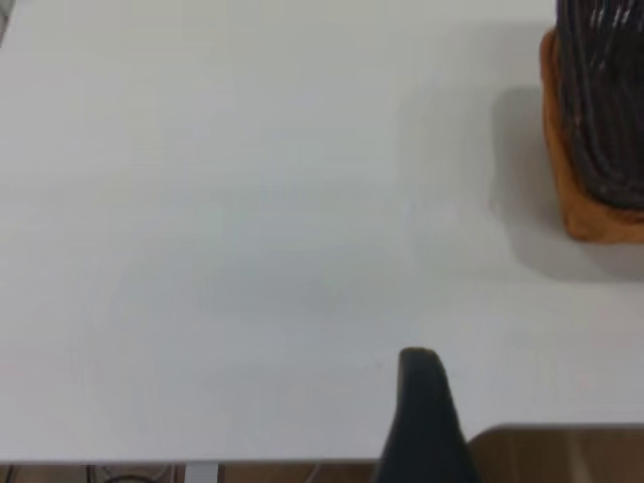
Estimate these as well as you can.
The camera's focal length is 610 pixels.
What distance separates point column 97, row 275 from the camera? (Unit: m) -> 0.506
Note to self: check how much farther point column 482, row 49 is from the camera than point column 77, row 277. (Unit: m) -> 0.129
depth from camera for point column 486, row 352
(Unit: m) -> 0.492
Please report the distance between the lens and point column 463, row 346. (Unit: m) -> 0.494
